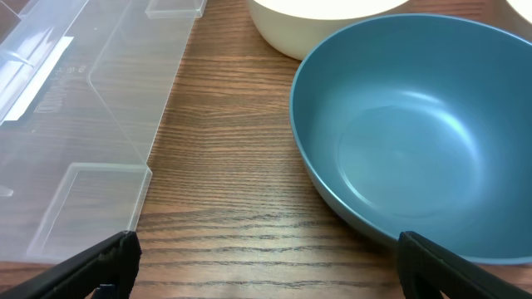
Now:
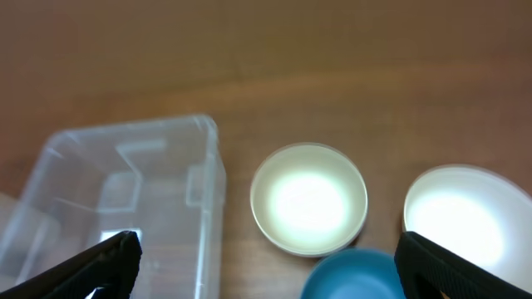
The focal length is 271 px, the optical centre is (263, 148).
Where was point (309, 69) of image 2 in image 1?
out of view
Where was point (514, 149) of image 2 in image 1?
out of view
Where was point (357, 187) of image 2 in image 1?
out of view
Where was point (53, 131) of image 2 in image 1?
out of view
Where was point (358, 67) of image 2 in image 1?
out of view
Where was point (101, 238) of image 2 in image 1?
[5, 45]
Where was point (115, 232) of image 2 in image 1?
[29, 39]
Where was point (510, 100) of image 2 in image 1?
out of view
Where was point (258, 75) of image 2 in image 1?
out of view
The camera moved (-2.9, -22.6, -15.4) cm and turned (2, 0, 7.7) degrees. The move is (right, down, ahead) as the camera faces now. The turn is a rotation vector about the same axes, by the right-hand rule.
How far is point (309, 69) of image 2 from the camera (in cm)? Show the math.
In image 1: out of view, so can't triangulate
Depth by eye ≈ 61.0 cm
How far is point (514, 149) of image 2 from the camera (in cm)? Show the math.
In image 1: out of view, so can't triangulate
Depth by eye ≈ 44.4 cm
